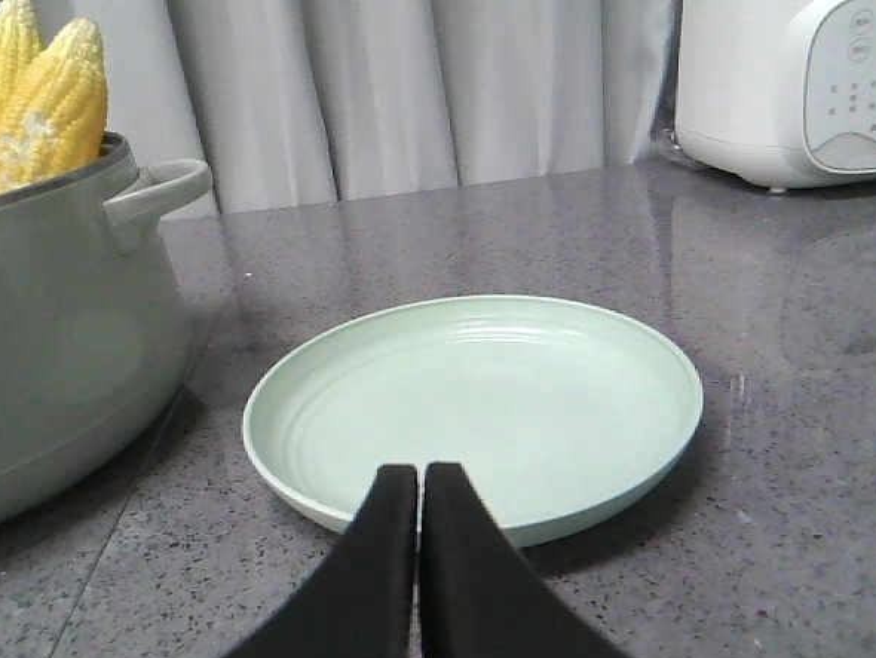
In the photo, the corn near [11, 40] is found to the left of the gripper.
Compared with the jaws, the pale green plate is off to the right.
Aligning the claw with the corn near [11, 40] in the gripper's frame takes 8 inches left and 3 inches up.
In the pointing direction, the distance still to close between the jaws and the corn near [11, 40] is 13 inches.
